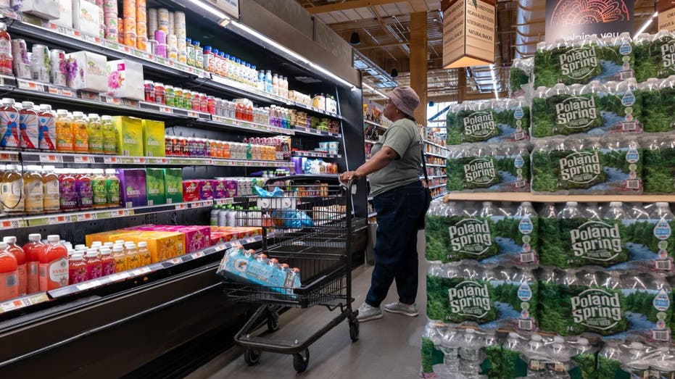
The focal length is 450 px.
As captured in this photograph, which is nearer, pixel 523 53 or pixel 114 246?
pixel 114 246

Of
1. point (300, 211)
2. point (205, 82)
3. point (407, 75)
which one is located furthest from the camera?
point (407, 75)

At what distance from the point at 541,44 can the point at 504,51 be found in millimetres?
15463

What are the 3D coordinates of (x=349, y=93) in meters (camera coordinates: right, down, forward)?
(0.15, -1.22, 5.74)

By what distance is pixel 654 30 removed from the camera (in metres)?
14.2

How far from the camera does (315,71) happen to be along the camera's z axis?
4.95 m

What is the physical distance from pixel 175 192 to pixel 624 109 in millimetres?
2625

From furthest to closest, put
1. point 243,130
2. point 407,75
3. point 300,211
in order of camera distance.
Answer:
point 407,75
point 243,130
point 300,211

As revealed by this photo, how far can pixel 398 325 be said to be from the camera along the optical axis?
137 inches

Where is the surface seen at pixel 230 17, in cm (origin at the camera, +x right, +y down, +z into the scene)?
(-76, -122, 321)

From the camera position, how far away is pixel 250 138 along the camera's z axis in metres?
4.46

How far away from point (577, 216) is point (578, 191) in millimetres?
130

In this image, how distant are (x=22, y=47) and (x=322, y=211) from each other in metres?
1.77

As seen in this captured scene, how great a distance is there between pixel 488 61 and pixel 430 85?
59.5 ft

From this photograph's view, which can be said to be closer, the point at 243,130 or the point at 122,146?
the point at 122,146

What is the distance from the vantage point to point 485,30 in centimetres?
498

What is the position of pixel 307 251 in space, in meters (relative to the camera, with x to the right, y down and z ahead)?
(-0.22, 0.45, 3.27)

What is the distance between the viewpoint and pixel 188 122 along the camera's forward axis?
11.7 feet

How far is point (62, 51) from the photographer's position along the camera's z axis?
94.8 inches

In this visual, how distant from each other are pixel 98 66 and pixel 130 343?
4.78 ft

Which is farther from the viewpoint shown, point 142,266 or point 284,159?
point 284,159

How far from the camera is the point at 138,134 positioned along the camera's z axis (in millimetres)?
2766

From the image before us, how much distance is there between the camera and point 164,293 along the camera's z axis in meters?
2.52
